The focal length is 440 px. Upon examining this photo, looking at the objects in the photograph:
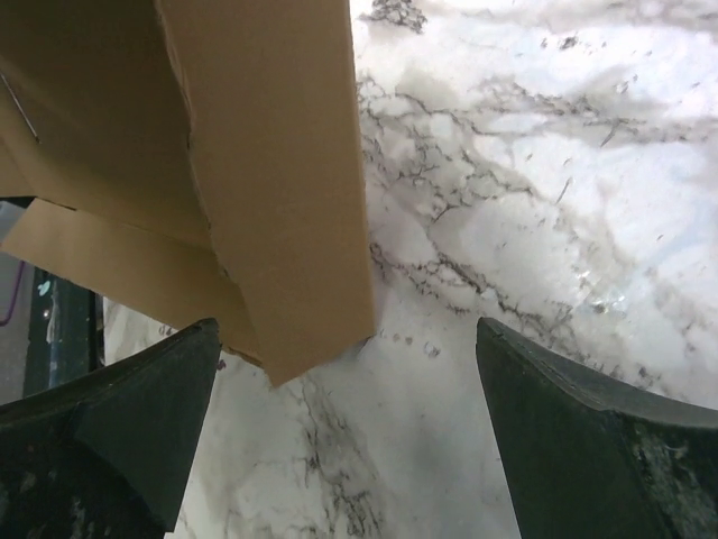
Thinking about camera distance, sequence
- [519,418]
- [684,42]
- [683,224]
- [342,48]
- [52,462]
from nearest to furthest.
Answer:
[52,462], [519,418], [342,48], [683,224], [684,42]

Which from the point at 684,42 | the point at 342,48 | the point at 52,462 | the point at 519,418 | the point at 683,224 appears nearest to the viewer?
the point at 52,462

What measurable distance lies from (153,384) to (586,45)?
23.7 centimetres

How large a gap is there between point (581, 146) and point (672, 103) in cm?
3.6

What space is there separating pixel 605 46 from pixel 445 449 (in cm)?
20.0

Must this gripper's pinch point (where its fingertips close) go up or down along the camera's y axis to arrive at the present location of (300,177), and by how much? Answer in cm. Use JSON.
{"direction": "up", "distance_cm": 5.4}

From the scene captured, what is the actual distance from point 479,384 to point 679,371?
7.2 cm

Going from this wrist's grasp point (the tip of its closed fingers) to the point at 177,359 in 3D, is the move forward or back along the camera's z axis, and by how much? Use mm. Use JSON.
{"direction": "back", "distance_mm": 32}

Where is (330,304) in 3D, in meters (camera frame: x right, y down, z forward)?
(-0.014, 0.014, 0.199)

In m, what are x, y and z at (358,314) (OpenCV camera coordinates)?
(-0.002, 0.020, 0.211)

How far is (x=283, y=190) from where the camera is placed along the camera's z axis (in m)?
0.158

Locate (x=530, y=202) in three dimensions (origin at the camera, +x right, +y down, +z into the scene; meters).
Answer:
(0.078, -0.032, 0.203)

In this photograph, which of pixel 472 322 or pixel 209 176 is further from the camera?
pixel 472 322

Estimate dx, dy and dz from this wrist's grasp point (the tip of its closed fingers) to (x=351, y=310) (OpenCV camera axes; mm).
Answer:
(1, -2, 58)

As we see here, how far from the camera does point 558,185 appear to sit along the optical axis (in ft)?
0.647

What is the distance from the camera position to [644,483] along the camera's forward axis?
0.060 meters

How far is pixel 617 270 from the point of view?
0.564 ft

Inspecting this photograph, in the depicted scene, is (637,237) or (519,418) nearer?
(519,418)

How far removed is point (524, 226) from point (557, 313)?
1.73 inches

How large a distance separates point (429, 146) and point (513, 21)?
0.083 metres

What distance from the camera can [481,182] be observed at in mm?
222

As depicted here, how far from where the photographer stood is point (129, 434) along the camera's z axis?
9.3cm

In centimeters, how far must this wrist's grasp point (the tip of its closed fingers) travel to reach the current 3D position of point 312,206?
5.0

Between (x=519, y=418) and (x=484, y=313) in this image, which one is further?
(x=484, y=313)

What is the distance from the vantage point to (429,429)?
7.72 inches

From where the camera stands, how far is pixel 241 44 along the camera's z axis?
12.5 centimetres

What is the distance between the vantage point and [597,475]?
0.072 metres
